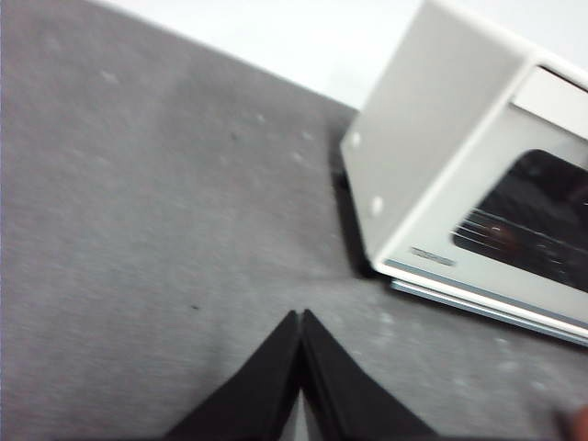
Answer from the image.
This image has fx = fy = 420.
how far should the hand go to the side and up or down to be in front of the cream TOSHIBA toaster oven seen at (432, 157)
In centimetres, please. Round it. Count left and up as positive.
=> [-9, +1]
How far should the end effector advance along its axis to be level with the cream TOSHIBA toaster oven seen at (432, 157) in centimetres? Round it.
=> 18
